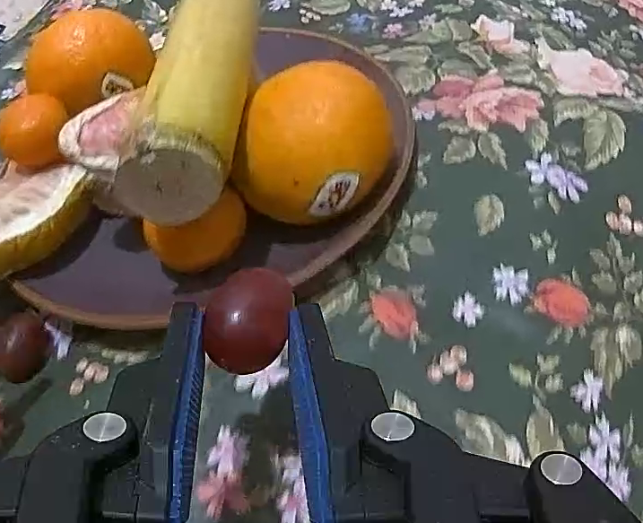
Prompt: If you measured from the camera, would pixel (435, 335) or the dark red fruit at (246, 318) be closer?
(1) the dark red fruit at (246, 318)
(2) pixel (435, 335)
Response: (1) the dark red fruit at (246, 318)

